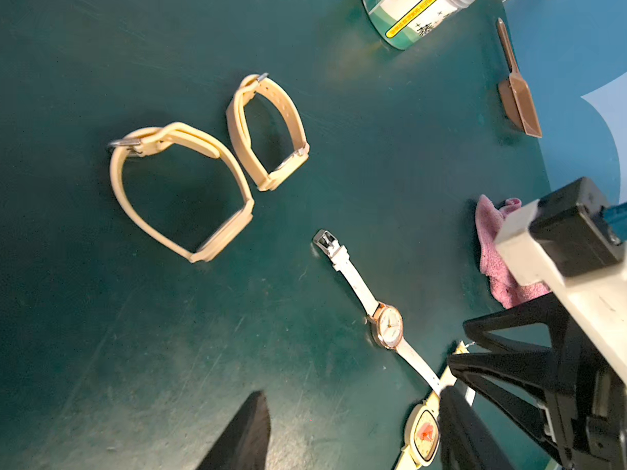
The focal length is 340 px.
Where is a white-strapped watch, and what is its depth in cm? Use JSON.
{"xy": [383, 314], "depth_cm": 25.7}
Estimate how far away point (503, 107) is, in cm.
54.4
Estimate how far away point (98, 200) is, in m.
0.157
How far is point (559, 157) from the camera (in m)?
0.658
